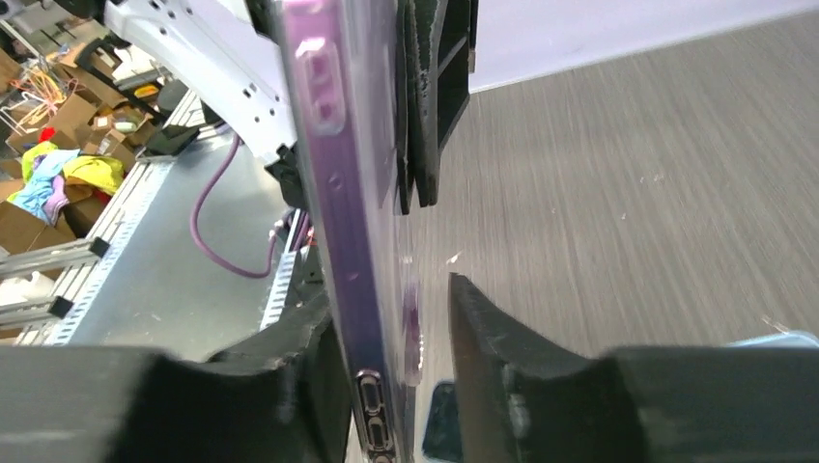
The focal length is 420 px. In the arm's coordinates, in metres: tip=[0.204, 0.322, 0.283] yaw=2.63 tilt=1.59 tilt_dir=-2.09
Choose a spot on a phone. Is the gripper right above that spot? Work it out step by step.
Phone: at (377, 298)
Where the gripper would land: (500, 455)
Offset right in the picture ≈ 0.014 m (measured parallel to the ground, though from here the point appears left of the landing spot)
Offset up in the picture ≈ -0.044 m (measured parallel to the ground, though from here the point appears above the landing spot)
Picture right, in the arm's axes = (cos(yaw), sin(yaw)) = (cos(2.63), sin(2.63)) = (-0.872, 0.490)
Picture up, in the arm's axes = (-sin(yaw), cos(yaw)) = (-0.490, -0.872)
Move = offset right * picture right + offset up * picture up = 0.014 * (-0.872, 0.490) + (-0.044) * (-0.490, -0.872) = (0.009, 0.045) m
Target = tip + move = (0.204, 0.322) + (0.009, 0.045) = (0.213, 0.367) m
Length of the move = sqrt(0.009^2 + 0.045^2) = 0.046 m
Lined up (within 0.02 m)? 0.046 >= 0.02, so no
